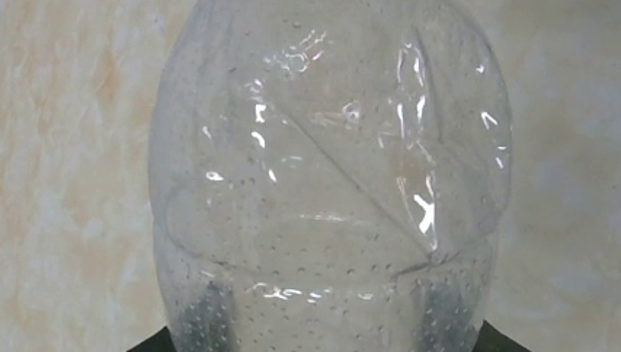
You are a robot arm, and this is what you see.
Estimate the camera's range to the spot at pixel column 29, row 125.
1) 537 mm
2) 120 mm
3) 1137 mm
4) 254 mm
1
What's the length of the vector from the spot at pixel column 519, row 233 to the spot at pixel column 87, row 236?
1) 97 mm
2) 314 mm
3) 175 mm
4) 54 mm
2
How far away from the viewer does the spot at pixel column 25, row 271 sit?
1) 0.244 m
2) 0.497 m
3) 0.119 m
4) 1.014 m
2
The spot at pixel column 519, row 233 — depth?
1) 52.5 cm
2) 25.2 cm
2
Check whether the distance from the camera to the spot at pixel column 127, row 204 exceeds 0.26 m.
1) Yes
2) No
1
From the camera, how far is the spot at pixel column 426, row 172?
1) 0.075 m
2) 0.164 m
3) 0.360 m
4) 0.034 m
1
